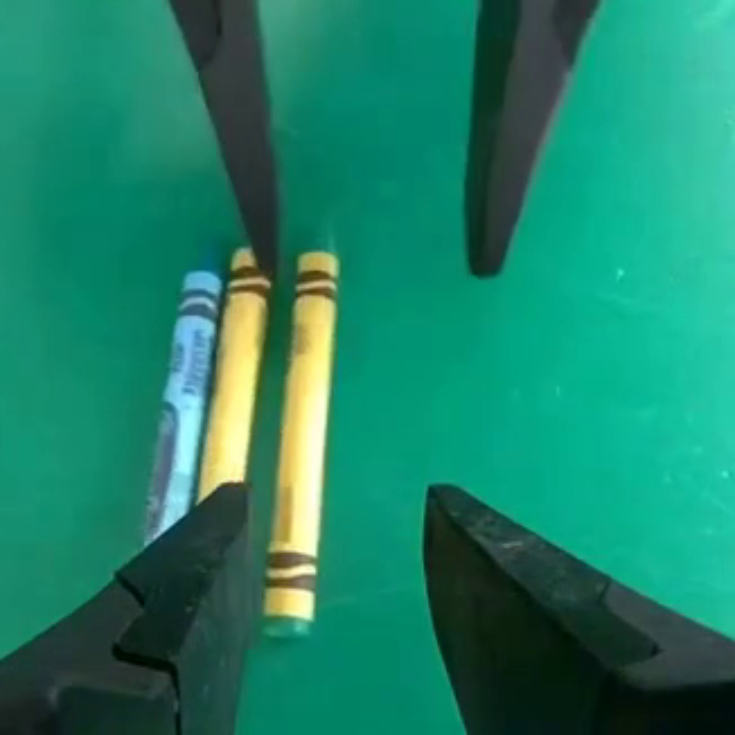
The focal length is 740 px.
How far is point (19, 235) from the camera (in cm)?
16.6
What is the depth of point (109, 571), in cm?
13.6
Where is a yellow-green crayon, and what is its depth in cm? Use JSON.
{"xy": [316, 289], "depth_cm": 15.4}
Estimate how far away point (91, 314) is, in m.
0.158
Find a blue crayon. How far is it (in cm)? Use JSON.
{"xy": [195, 328], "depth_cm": 14.9}
